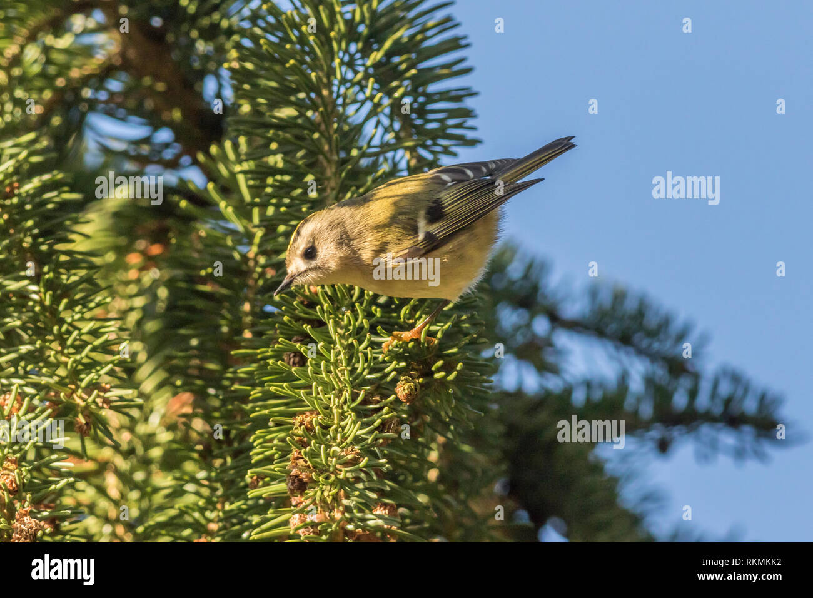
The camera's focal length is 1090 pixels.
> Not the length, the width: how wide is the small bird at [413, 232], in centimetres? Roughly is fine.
4
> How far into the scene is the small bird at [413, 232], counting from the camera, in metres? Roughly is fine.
0.29
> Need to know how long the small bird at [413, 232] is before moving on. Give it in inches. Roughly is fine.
3
